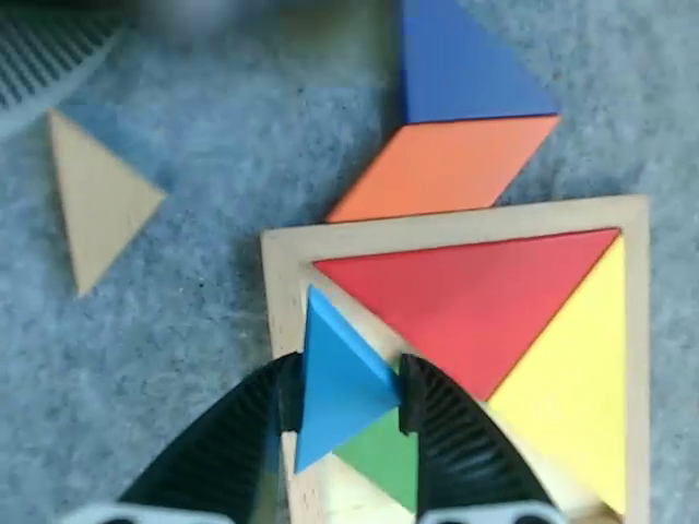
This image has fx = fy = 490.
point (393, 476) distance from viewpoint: 15 centimeters
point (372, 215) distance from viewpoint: 13 centimeters
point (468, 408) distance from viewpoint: 10 centimeters
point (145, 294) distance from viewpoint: 13 centimeters
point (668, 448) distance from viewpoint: 18 centimeters
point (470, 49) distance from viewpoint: 13 centimeters
